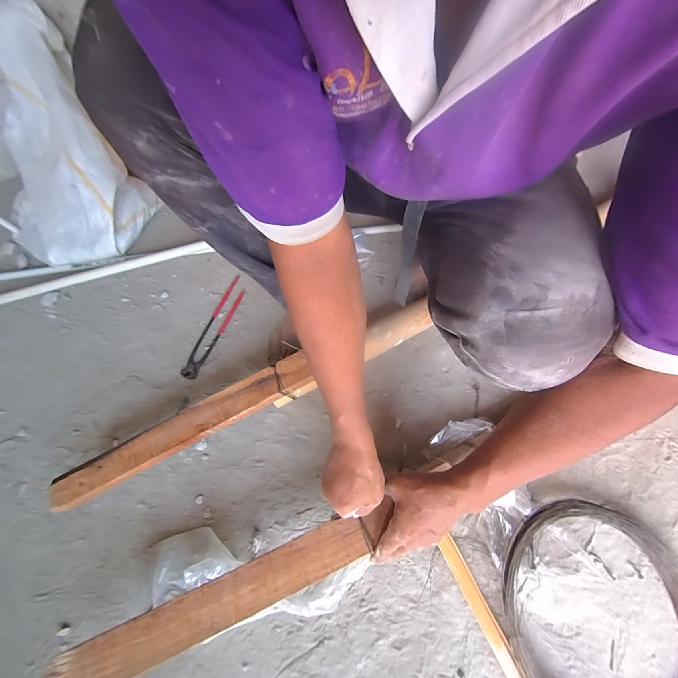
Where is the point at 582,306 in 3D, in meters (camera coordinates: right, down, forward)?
(0.184, -0.024, 0.216)

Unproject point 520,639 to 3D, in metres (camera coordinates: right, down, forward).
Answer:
(0.255, 0.424, 0.402)

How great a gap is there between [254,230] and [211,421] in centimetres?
31.6

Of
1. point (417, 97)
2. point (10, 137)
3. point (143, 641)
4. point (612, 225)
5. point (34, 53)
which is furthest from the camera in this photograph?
point (10, 137)

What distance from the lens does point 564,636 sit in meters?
0.421

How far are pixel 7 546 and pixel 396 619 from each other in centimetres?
66.8

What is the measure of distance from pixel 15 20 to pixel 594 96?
37.67 inches

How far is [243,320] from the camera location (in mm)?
644

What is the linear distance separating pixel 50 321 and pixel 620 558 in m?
1.207

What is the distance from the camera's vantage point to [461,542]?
19.07 inches

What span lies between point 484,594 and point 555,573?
11.1cm

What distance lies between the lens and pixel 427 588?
449mm

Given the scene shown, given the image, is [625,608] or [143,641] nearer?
[143,641]

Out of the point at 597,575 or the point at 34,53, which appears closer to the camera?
the point at 597,575

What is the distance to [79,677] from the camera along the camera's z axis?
0.339 m

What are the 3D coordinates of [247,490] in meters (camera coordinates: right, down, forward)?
(-0.164, 0.272, 0.513)

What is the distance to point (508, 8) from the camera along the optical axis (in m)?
0.129

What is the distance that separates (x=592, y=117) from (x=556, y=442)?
261 millimetres

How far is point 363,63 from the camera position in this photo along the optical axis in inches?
7.11

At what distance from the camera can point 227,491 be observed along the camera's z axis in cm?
51.0

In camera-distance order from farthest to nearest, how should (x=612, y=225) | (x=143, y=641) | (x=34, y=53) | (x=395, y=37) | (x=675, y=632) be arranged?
(x=34, y=53) > (x=675, y=632) > (x=143, y=641) > (x=612, y=225) > (x=395, y=37)

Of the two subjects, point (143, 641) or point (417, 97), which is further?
point (143, 641)

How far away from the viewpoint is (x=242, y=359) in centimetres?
60.7
